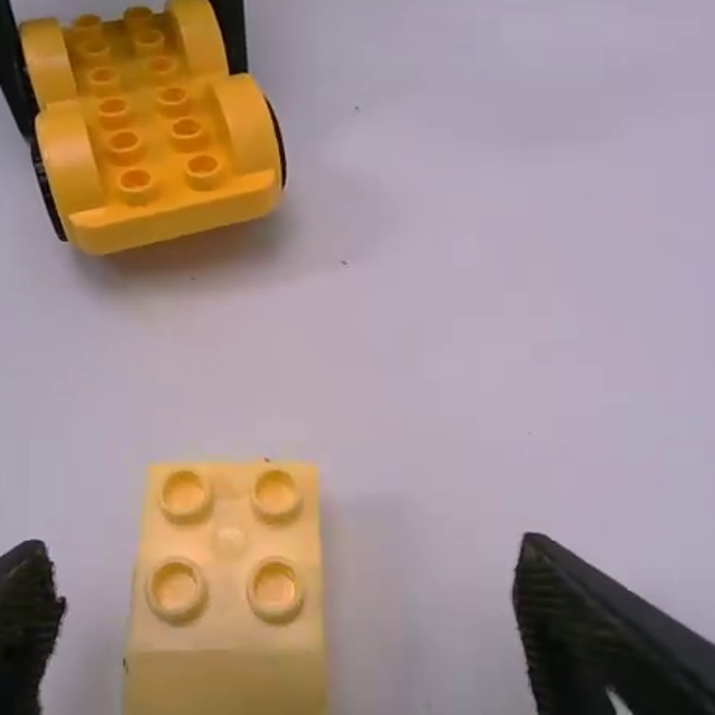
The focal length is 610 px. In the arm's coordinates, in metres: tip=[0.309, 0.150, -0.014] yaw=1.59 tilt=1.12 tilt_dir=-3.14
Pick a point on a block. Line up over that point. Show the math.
Block: at (225, 641)
Spot straight below the gripper: (284, 579)
Gap right in the image ≈ -0.009 m
Gap up in the image ≈ -0.009 m
Image right, in the arm's axes = (cos(yaw), sin(yaw)) = (cos(1.59), sin(1.59)) = (-0.019, 1.000)
Image up, in the arm's axes = (-sin(yaw), cos(yaw)) = (-1.000, -0.019)
Move = gap right × image right + gap up × image up = -0.009 × (-0.019, 1.000) + (-0.009) × (-1.000, -0.019) = (0.009, -0.009) m
Goal = tip + move = (0.309, 0.150) + (0.009, -0.009) = (0.318, 0.141) m
Length of the move = √(0.009² + (-0.009)²) = 0.013 m
Already lined up (within 0.02 m)? 0.013 < 0.02, so yes
